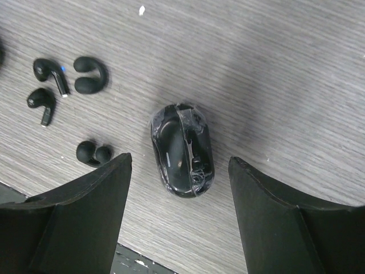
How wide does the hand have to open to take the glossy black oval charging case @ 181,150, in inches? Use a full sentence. A gripper closing on the glossy black oval charging case @ 181,150 needs an opening of about 1.3 inches.
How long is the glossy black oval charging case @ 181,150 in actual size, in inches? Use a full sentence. Physically, the glossy black oval charging case @ 181,150 is about 2.2 inches in length.
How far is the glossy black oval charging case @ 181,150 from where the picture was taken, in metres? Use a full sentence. Relative to the camera, the glossy black oval charging case @ 181,150 sits at a depth of 0.125 metres.
